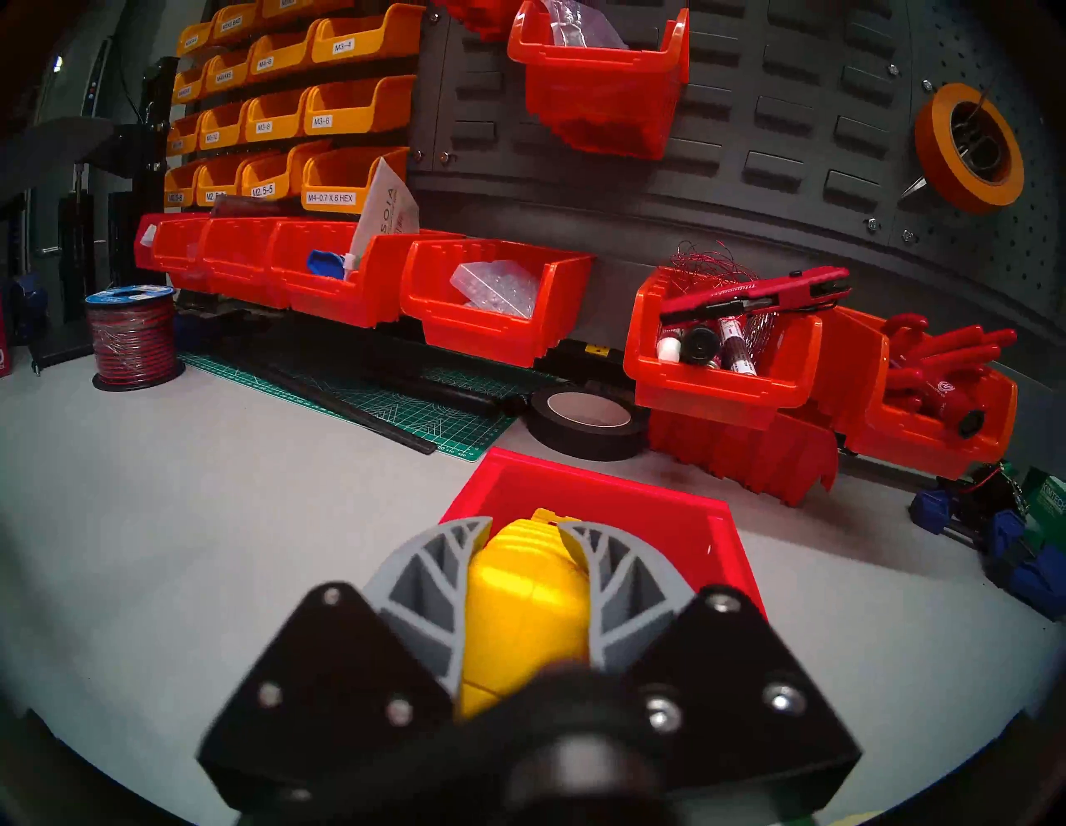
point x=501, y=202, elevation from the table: 19.2 cm
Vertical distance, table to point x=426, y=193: 19.2 cm
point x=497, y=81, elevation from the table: 30.9 cm
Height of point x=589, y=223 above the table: 18.3 cm
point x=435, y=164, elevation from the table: 22.3 cm
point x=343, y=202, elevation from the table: 17.3 cm
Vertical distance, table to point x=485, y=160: 23.1 cm
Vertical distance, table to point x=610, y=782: 11.4 cm
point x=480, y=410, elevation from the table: 0.0 cm
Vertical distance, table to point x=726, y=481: 0.0 cm
